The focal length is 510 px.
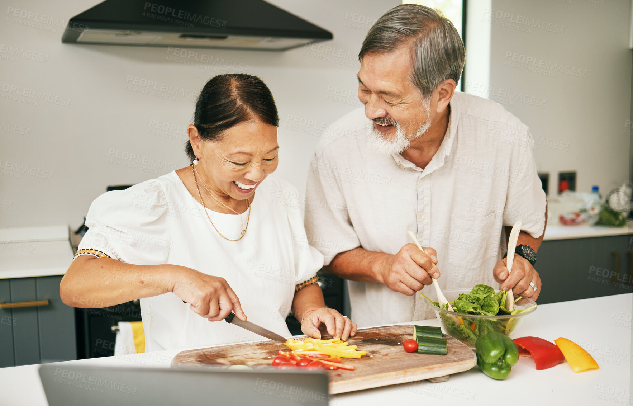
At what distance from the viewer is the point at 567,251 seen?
283 cm

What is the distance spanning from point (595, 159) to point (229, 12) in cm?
262

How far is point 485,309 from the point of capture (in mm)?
1131

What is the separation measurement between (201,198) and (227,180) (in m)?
0.13

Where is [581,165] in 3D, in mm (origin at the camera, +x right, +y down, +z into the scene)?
(1756, -246, 3375)

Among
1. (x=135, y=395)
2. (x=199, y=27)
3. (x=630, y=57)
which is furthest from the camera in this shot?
(x=630, y=57)

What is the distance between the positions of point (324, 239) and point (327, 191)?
0.15 metres

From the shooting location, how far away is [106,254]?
1.11 m

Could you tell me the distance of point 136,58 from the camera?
98.8 inches

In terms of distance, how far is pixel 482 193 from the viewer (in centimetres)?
150

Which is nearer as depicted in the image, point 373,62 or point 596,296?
point 373,62

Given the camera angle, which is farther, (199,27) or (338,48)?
(338,48)

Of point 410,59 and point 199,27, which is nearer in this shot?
point 410,59

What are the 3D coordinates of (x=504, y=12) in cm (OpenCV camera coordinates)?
(117, -118, 315)

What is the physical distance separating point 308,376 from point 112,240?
0.79 metres

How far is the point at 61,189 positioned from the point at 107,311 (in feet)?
2.43

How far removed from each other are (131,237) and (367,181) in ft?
2.25

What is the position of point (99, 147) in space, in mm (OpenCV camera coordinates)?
(-1073, -276, 2516)

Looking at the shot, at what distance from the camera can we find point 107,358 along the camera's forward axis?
1.09 meters

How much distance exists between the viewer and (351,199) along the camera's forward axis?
1521mm

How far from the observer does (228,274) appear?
1.27 m

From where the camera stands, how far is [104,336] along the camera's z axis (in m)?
2.14

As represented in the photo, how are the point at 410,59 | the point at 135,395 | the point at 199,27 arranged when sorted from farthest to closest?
1. the point at 199,27
2. the point at 410,59
3. the point at 135,395
